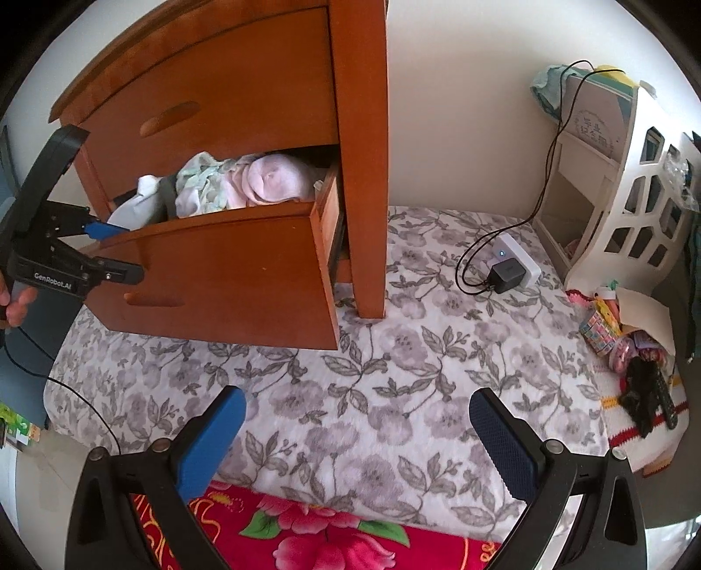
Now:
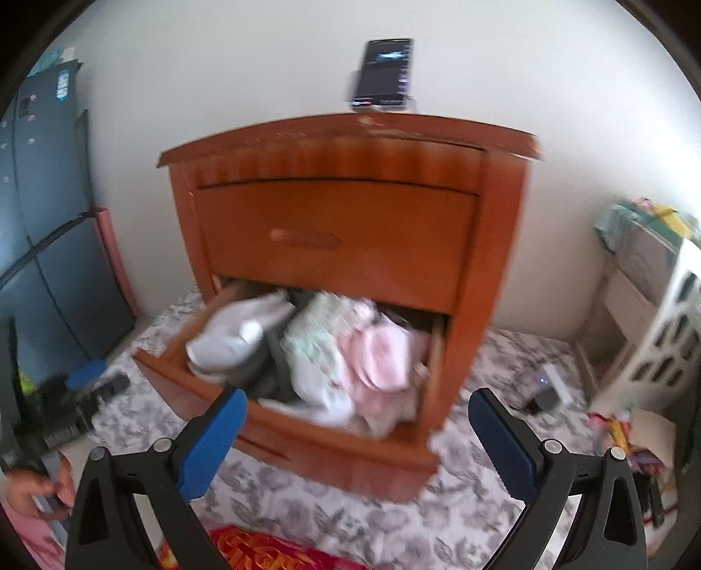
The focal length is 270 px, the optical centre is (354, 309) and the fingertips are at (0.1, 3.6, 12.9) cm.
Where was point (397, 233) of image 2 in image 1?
[251, 71]
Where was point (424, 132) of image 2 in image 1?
out of view
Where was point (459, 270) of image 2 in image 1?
[330, 91]
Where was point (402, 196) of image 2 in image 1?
[247, 36]
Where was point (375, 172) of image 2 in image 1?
[217, 26]
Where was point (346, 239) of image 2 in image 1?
[205, 98]
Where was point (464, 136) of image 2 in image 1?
out of view
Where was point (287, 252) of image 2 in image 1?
[158, 140]
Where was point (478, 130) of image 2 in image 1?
out of view
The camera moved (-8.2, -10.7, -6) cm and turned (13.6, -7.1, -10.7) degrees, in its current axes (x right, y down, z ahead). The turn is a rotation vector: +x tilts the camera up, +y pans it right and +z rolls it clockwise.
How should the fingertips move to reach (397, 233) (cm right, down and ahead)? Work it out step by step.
Match in image 1: (251, 71)
Lens distortion: too large to triangulate
Estimated depth ~ 28.1 cm
Right of the camera ~ 4.6 cm
Down from the camera ~ -8.2 cm
From the fingertips = (right, down, depth) - fingertips = (4.6, -8.2, 28.1) - (0.1, 3.6, 12.9) = (4.5, -11.8, 15.2) cm
If I closed now, would that point be between the fingertips? no
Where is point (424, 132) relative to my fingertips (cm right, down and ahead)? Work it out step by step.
Match in image 1: out of view, so can't triangulate
Estimated depth ~ 18.9 cm
Right of the camera ~ 5.9 cm
Down from the camera ~ -15.1 cm
From the fingertips = (right, down, depth) - fingertips = (5.9, -15.1, 18.9) - (0.1, 3.6, 12.9) = (5.8, -18.7, 6.0) cm
If I closed now, would that point be between the fingertips? no
